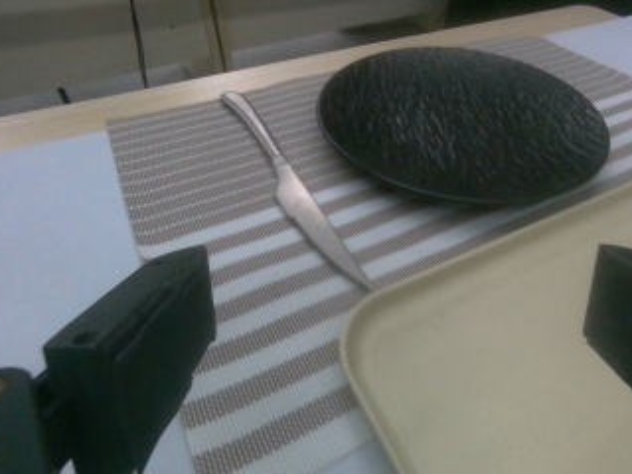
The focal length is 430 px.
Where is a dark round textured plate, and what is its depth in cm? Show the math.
Location: (455, 121)
Edges: (319, 101), (607, 149)
Size in pixels = sqrt((607 - 319)^2 + (149 - 101)^2) = 292 px
Real size ≈ 20.0 cm
Distance from the camera = focal length * real size / size in pixels = 430 * 20.0 / 292 = 29.5 cm
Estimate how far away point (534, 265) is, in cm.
23.2
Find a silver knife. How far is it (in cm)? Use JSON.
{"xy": [295, 198], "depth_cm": 26.5}
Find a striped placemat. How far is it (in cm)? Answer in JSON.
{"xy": [271, 415], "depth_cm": 17.4}
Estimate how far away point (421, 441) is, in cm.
16.8
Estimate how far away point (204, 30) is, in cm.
127.2
